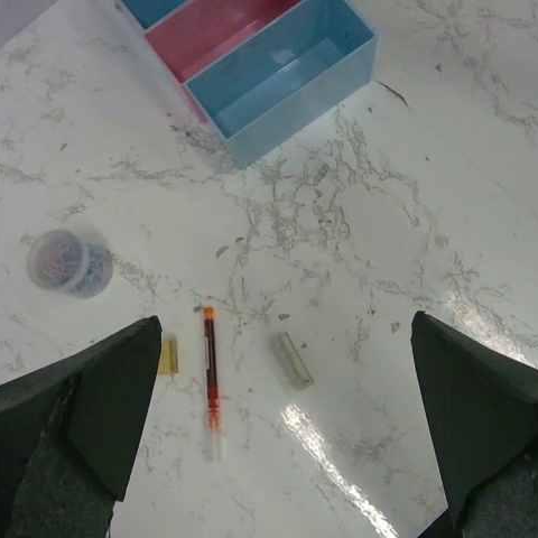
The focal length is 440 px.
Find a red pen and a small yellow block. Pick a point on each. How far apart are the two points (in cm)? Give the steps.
Red pen: at (209, 314), depth ≈ 42.5 cm
Small yellow block: at (172, 367), depth ≈ 40.9 cm
Difference across the image ≈ 5.7 cm
Depth difference = 42.5 − 40.9 = 1.6 cm
Straight-line distance = √(difference across the image² + depth difference²) = √(5.7² + 1.6²) = 5.9 cm
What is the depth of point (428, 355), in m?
0.131
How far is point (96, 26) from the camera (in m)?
0.522
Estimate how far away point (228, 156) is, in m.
0.463
